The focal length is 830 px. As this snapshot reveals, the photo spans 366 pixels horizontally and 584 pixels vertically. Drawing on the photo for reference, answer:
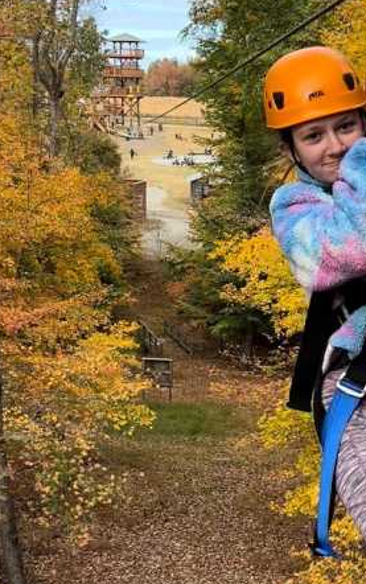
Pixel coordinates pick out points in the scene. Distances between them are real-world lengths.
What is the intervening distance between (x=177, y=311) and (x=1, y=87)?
47.8ft

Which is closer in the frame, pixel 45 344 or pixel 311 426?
pixel 311 426

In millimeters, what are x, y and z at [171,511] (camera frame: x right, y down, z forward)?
(-240, 4773, 18729)

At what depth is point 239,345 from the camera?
3046 cm

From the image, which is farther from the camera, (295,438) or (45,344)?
(45,344)

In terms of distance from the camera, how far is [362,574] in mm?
9914

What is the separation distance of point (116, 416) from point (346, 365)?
38.0 ft

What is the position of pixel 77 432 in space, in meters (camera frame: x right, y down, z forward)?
(-1.47, 1.95, 11.99)

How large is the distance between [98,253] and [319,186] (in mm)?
20871

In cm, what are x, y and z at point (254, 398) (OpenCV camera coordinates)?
(129, 190, 1514)

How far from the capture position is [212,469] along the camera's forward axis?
21.4m

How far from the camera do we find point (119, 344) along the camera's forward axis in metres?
15.6

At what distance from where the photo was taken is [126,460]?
21379 millimetres

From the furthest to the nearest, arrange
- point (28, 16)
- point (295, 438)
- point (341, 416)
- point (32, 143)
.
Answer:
point (32, 143)
point (295, 438)
point (28, 16)
point (341, 416)

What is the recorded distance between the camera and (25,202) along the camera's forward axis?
1741 cm

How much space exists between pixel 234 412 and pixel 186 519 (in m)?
8.22

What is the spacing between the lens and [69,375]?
14.5 m

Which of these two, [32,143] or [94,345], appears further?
[32,143]

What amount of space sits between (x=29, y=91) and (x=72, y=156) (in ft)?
11.8

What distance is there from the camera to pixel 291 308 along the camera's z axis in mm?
11858

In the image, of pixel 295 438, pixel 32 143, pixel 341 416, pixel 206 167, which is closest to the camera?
pixel 341 416

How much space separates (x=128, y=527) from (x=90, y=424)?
5660mm

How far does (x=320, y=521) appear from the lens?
2.47 meters
